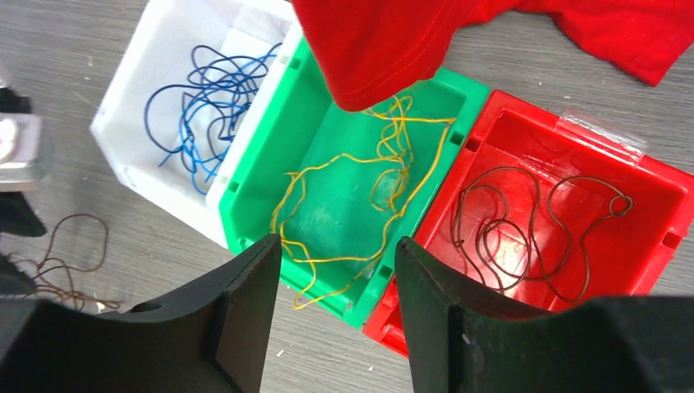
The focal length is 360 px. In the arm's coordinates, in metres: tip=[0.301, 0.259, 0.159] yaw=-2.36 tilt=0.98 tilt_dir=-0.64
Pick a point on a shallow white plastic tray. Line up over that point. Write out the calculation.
Shallow white plastic tray: at (239, 26)
Spot straight below the gripper: (376, 238)
Offset right in the image ~ -0.116 m
Offset up in the image ~ 0.184 m
Image right, in the arm's axes = (cos(yaw), sin(yaw)) = (cos(-2.36), sin(-2.36)) = (-0.710, -0.704)
Image up, in the arm's axes = (-sin(yaw), cos(yaw)) = (0.704, -0.710)
Move = offset right * image right + offset up * image up = -0.116 * (-0.710, -0.704) + 0.184 * (0.704, -0.710) = (0.212, -0.049) m
New position = tip + move = (0.301, 0.259) + (0.212, -0.049) = (0.513, 0.210) m
Distance to move = sqrt(0.212**2 + (-0.049)**2) = 0.218 m
Lined up already (within 0.02 m)? 0.218 >= 0.02, so no
